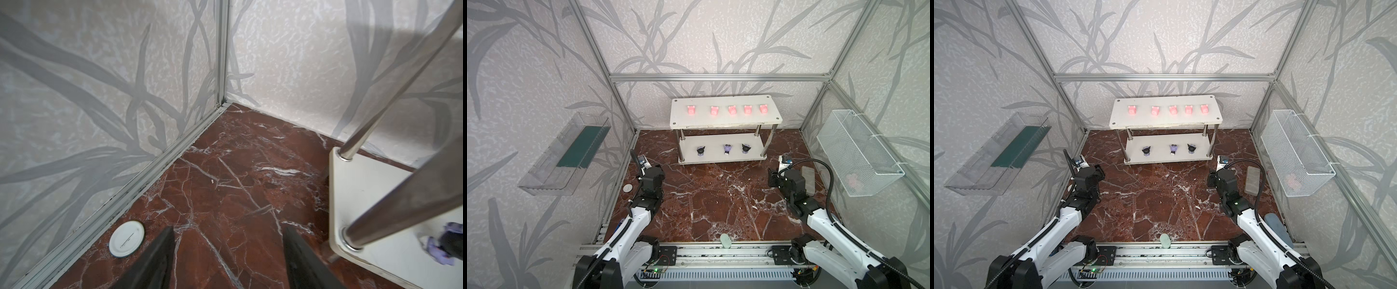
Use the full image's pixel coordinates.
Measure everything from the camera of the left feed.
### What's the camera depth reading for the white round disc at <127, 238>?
24.6 cm

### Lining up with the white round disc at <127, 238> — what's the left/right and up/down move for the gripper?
15.7 cm to the left / 14.4 cm down

